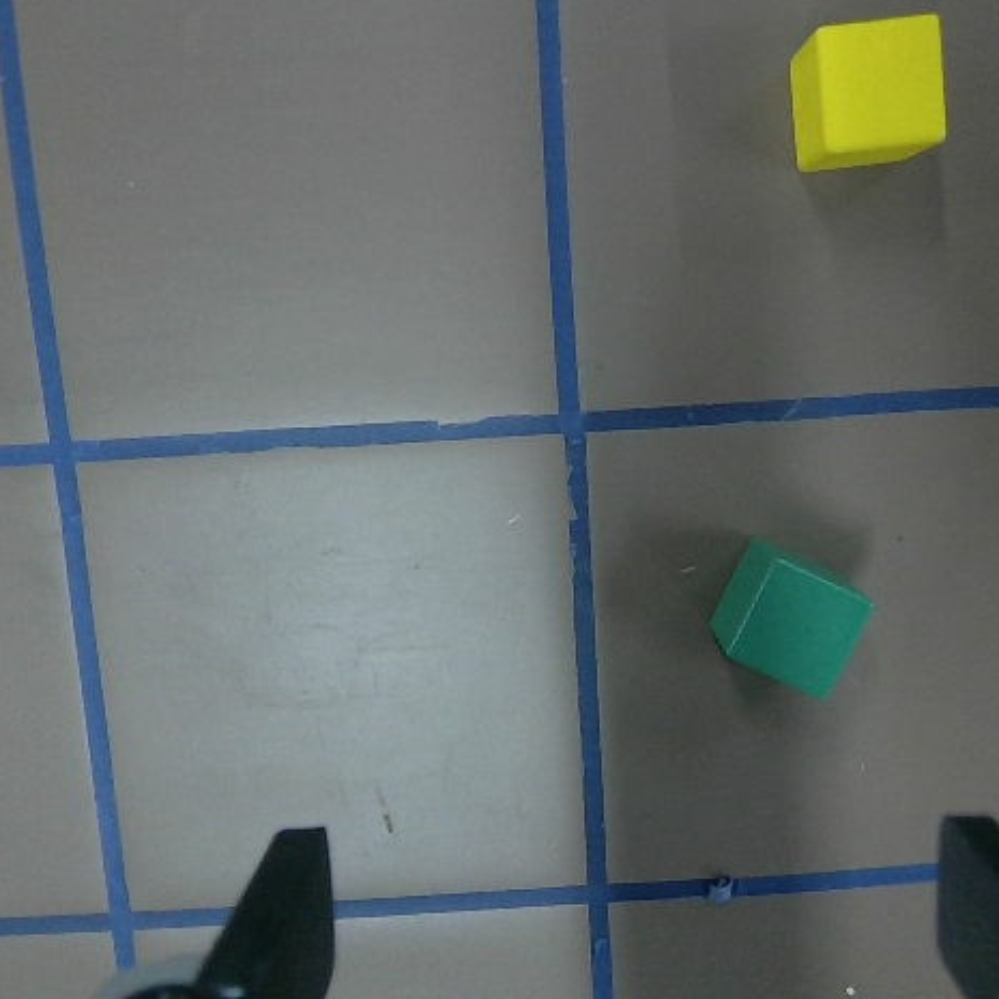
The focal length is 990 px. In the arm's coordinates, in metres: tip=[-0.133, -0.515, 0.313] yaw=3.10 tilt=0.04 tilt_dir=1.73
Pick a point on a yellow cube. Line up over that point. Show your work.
Yellow cube: pixel (866, 76)
Going straight down, the gripper lands at: (571, 513)
Error right in the picture ≈ 0.119 m
Error up in the picture ≈ 0.187 m
Picture right, in the arm's axes = (cos(yaw), sin(yaw)) = (cos(3.10), sin(3.10)) = (-0.999, 0.042)
Picture up, in the arm's axes = (-sin(yaw), cos(yaw)) = (-0.042, -0.999)
Move = error right × picture right + error up × picture up = 0.119 × (-0.999, 0.042) + 0.187 × (-0.042, -0.999) = (-0.127, -0.182) m
Goal = tip + move = (-0.133, -0.515) + (-0.127, -0.182) = (-0.260, -0.697) m
Length of the move = √((-0.127)² + (-0.182)²) = 0.222 m
Lined up before the move (within 0.02 m)? 0.222 ≥ 0.02, so no
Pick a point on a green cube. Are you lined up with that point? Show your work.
Green cube: pixel (789, 621)
Going straight down, the gripper lands at: (571, 513)
Error right in the picture ≈ 0.094 m
Error up in the picture ≈ -0.041 m
Picture right, in the arm's axes = (cos(yaw), sin(yaw)) = (cos(3.10), sin(3.10)) = (-0.999, 0.042)
Picture up, in the arm's axes = (-sin(yaw), cos(yaw)) = (-0.042, -0.999)
Move = error right × picture right + error up × picture up = 0.094 × (-0.999, 0.042) + (-0.041) × (-0.042, -0.999) = (-0.092, 0.045) m
Goal = tip + move = (-0.133, -0.515) + (-0.092, 0.045) = (-0.225, -0.470) m
Length of the move = √((-0.092)² + 0.045²) = 0.102 m
Lined up (within 0.02 m)? 0.102 ≥ 0.02, so no
